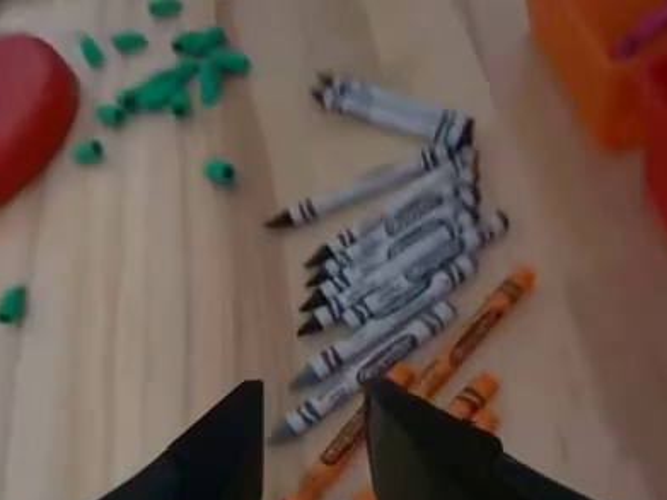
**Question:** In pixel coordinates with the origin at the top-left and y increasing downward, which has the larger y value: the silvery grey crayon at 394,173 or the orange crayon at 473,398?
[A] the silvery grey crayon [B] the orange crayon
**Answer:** [B] the orange crayon

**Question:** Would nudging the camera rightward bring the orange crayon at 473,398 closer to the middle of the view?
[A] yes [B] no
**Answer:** [A] yes

